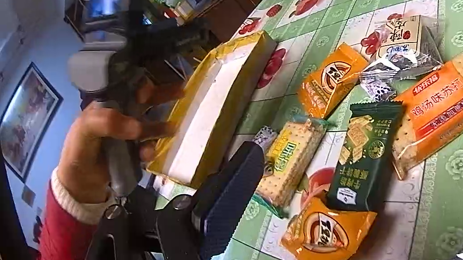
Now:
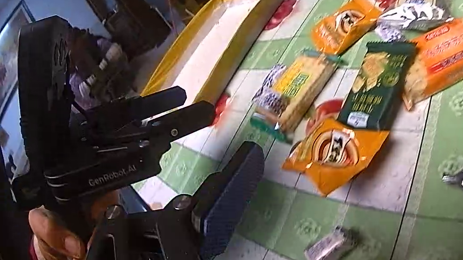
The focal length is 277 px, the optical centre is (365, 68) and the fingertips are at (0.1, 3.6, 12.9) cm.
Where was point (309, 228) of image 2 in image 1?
out of view
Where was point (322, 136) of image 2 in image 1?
[311, 217]
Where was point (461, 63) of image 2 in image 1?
[455, 120]
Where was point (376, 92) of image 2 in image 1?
[362, 165]
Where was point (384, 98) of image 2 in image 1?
[370, 173]
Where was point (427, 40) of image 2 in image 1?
[415, 94]
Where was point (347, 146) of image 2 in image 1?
[335, 229]
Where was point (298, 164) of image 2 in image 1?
[293, 243]
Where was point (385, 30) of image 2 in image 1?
[371, 85]
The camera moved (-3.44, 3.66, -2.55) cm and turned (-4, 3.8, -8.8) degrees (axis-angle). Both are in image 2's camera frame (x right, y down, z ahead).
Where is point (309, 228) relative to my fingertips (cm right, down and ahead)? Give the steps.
In image 1: out of view, so can't triangulate
Depth by eye ≈ 18.1 cm
Right of the camera ≈ -4.2 cm
Down from the camera ≈ 12.2 cm
Offset = (right, down, depth) - fingertips = (-4.2, 12.2, 18.1) - (0.1, 3.6, 12.9) = (-4.3, 8.6, 5.2) cm
Between the fingers? no
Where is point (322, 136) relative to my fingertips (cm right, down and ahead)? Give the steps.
In image 1: (311, 217)
Lens distortion: too large to triangulate
Depth by eye ≈ 20.8 cm
Right of the camera ≈ -3.3 cm
Down from the camera ≈ 5.3 cm
Offset = (right, down, depth) - fingertips = (-3.3, 5.3, 20.8) - (0.1, 3.6, 12.9) = (-3.4, 1.7, 7.9) cm
Between the fingers? no
